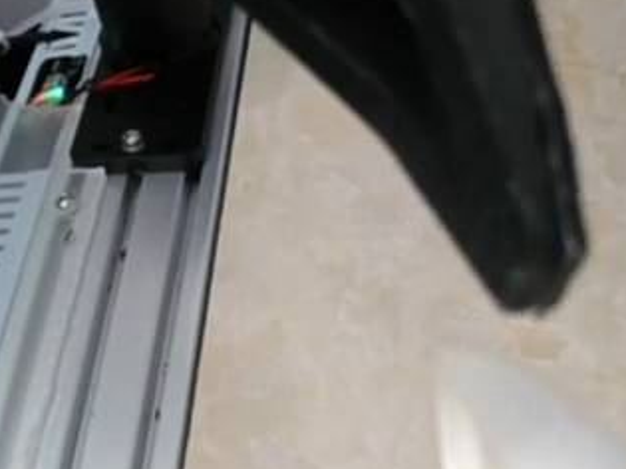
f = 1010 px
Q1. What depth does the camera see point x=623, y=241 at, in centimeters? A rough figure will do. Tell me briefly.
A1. From the lens, point x=623, y=241 is about 44 cm away.

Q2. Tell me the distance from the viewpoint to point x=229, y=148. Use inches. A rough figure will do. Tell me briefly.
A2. From the lens, point x=229, y=148 is about 20 in away.

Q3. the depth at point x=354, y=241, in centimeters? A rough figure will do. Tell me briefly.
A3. The camera is separated from point x=354, y=241 by 46 cm.

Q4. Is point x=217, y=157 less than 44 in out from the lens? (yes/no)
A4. yes

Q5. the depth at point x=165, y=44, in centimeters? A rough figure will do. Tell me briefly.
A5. From the viewpoint of this photo, point x=165, y=44 is 54 cm away.

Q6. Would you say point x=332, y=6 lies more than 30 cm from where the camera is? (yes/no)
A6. no

